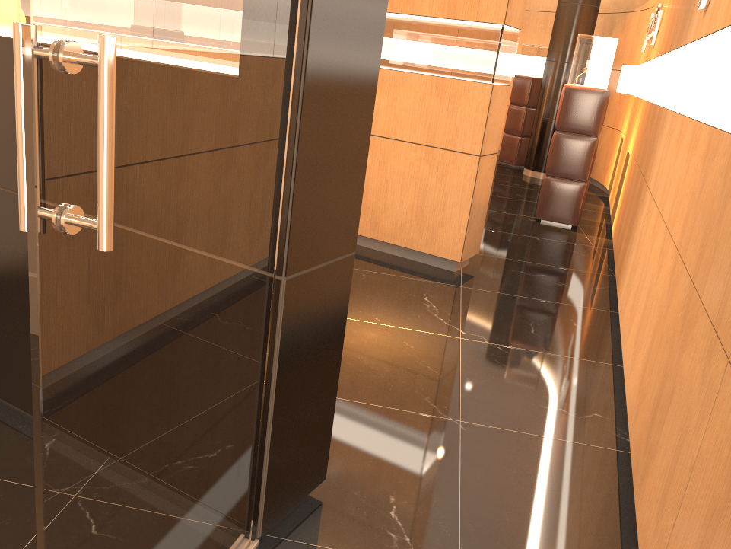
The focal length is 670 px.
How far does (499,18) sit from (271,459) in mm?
3738

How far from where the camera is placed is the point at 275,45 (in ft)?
5.19

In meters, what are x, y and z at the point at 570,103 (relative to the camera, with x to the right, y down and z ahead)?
(2.15, -1.79, 7.12)

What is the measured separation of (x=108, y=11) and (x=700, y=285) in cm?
199

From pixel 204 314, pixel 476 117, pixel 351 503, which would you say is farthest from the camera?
pixel 476 117

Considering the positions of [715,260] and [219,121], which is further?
[715,260]

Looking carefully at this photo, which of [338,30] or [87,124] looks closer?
[87,124]

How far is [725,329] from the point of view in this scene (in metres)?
1.83

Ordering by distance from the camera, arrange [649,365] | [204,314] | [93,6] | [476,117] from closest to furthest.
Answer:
[93,6] → [204,314] → [649,365] → [476,117]

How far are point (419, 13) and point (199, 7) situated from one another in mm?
4048

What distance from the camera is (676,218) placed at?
307 centimetres

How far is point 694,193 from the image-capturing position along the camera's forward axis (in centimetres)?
276

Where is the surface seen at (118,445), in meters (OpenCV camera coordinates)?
(-0.48, 0.33, 1.32)

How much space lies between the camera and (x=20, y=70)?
3.28 feet

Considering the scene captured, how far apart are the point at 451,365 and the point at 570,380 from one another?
659 mm

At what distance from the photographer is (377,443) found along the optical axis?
9.38ft

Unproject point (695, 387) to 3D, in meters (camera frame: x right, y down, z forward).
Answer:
(0.97, 0.33, 2.00)

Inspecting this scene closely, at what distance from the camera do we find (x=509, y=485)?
8.85 ft

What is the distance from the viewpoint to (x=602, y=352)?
416cm

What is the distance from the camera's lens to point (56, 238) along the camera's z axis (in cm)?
103

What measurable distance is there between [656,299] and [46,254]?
279 centimetres

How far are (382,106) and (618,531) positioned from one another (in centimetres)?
367
